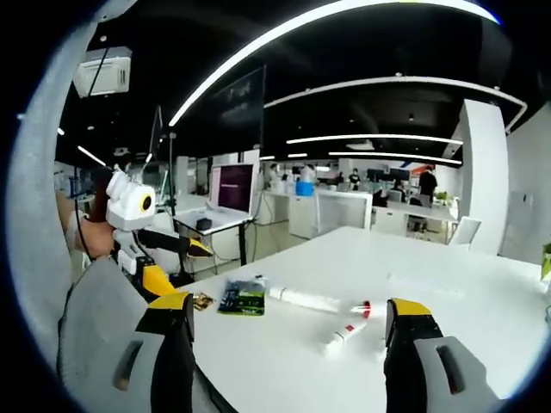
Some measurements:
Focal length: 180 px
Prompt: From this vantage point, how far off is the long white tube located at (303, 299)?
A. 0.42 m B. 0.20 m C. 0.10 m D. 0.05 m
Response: A

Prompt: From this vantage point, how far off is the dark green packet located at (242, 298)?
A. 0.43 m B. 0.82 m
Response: A

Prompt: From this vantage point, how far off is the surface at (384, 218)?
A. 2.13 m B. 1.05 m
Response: A

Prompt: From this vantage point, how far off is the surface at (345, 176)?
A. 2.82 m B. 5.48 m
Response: B

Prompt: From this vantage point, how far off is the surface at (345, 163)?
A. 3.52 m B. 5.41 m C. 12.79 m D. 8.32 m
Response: B

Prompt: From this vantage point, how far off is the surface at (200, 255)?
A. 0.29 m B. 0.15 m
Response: A

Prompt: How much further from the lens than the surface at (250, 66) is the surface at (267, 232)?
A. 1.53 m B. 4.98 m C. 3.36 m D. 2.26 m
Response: A

